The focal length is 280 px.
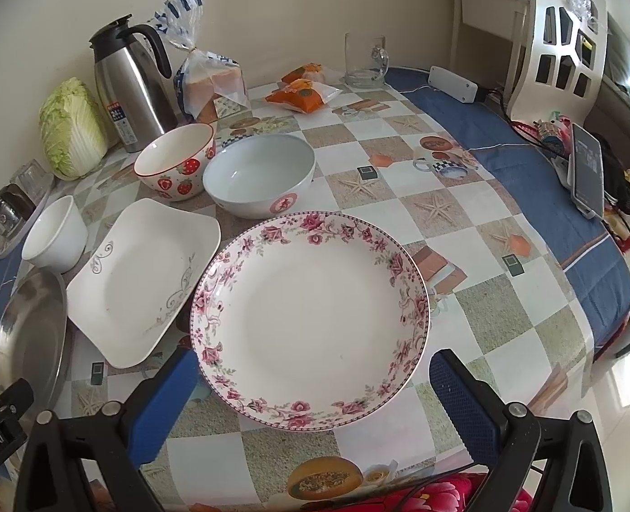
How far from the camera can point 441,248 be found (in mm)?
252

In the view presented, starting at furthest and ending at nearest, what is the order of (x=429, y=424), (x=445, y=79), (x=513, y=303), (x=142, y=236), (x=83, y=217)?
1. (x=445, y=79)
2. (x=83, y=217)
3. (x=142, y=236)
4. (x=513, y=303)
5. (x=429, y=424)

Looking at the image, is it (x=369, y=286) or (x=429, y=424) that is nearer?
(x=429, y=424)

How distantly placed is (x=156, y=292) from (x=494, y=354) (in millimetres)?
315

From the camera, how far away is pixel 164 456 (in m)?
0.156

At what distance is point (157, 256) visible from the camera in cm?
26.8

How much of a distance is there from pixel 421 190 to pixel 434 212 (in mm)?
37

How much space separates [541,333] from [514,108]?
46.1cm

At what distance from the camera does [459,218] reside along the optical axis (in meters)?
0.272

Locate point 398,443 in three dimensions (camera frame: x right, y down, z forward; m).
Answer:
(0.060, 0.132, 0.158)

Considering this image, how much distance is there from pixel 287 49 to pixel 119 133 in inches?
15.79

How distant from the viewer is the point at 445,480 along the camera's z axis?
13.0cm

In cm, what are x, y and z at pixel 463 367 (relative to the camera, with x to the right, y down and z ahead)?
(5.2, 3.9, 8.2)

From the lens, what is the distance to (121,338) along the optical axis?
20.9 centimetres

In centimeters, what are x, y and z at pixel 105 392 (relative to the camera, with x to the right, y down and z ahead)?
(-20.0, 12.8, 18.4)

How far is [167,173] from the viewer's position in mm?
270

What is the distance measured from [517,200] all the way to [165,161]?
1.578 ft

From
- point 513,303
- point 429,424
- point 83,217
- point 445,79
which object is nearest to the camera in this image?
point 429,424

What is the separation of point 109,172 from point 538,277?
684 millimetres

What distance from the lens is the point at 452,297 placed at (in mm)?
222

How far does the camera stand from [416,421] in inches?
6.54

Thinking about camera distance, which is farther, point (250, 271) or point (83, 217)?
point (83, 217)
